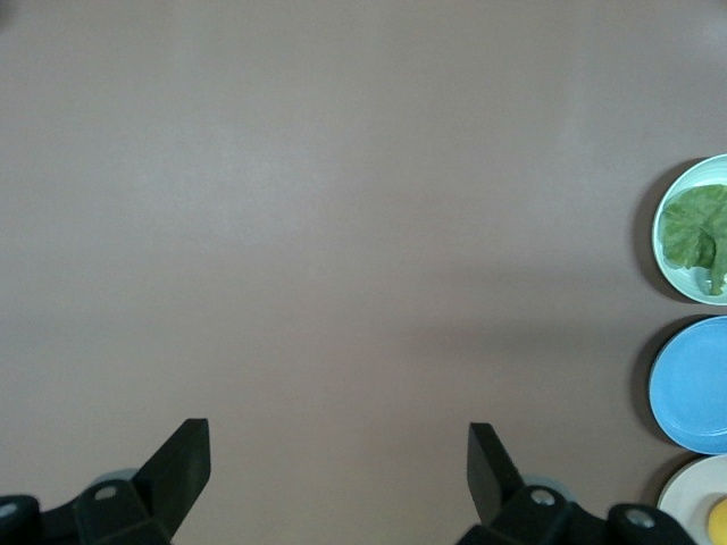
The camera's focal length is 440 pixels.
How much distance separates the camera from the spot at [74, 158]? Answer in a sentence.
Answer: Its depth is about 59.0 cm.
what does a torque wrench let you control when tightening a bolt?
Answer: how much torque is applied
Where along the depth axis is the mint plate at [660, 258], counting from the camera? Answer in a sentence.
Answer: That's 58.8 cm.
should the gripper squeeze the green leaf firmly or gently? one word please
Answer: gently
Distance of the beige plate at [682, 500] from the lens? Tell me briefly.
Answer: Around 62.7 cm.
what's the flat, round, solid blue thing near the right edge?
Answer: an empty blue plate
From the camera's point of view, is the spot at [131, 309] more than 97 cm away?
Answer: No.
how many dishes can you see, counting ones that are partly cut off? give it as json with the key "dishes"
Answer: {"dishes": 3}
